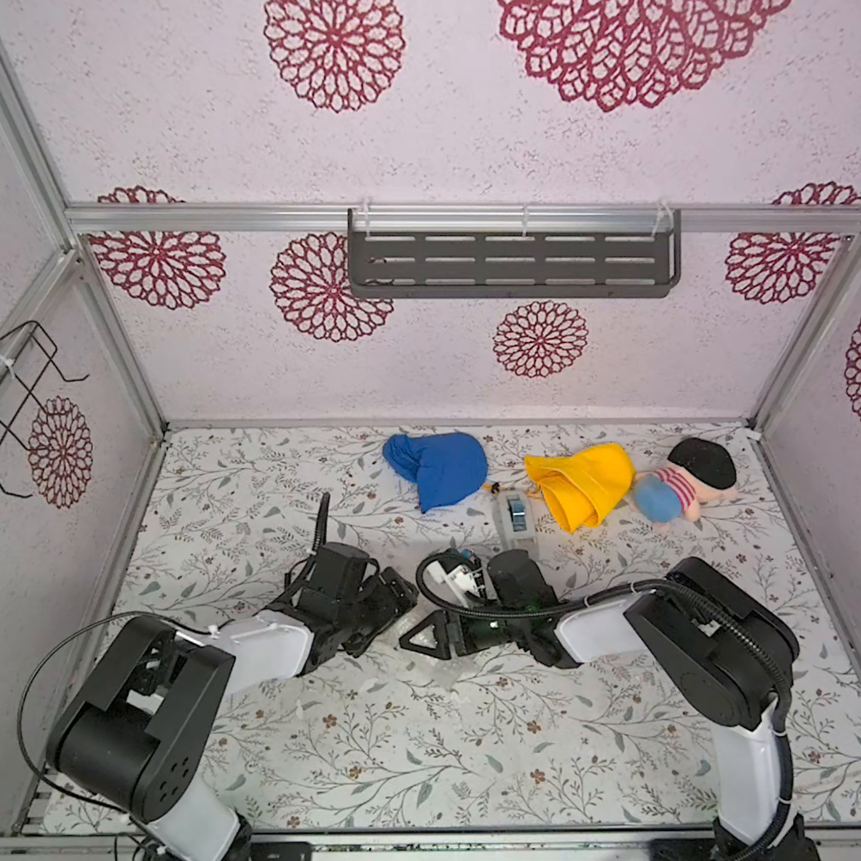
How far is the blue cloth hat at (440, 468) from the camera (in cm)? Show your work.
Actual size: about 13.2 cm
Edges: (426, 434), (453, 502)
Apparent size = sqrt((453 - 426)^2 + (502 - 434)^2) = 73 px
Focal length: about 640 px
Distance = focal length * actual size / apparent size = 640 * 13.2 / 73 = 115.7 cm
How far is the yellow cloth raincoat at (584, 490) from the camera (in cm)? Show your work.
Actual size: about 14.4 cm
Edges: (578, 450), (590, 529)
Apparent size = sqrt((590 - 578)^2 + (529 - 450)^2) = 80 px
Distance = focal length * actual size / apparent size = 640 * 14.4 / 80 = 115.2 cm
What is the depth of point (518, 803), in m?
0.811
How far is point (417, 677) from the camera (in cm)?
91.8
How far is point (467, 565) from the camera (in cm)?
89.2
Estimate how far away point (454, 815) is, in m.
0.802
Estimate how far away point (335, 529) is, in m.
1.083
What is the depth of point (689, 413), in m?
1.278
